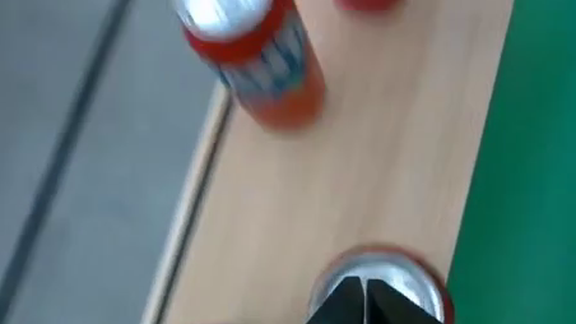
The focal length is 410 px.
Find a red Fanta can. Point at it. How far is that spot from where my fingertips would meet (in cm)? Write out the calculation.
Where the fingertips would meet: pixel (364, 295), depth ≈ 11.0 cm
Red Fanta can: pixel (244, 29), depth ≈ 21.1 cm
Ahead = object depth - fingertip depth = 21.1 - 11.0 = 10.1 cm
Right of the fingertips ≈ -5.2 cm
Down from the fingertips ≈ -11.8 cm
Straight-line distance = √(ahead² + right² + down²) = √(10.1² + (-5.2)² + (-11.8)²) = 16.4 cm
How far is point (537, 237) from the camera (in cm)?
31.7
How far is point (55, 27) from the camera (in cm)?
155.8
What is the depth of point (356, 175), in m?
0.31
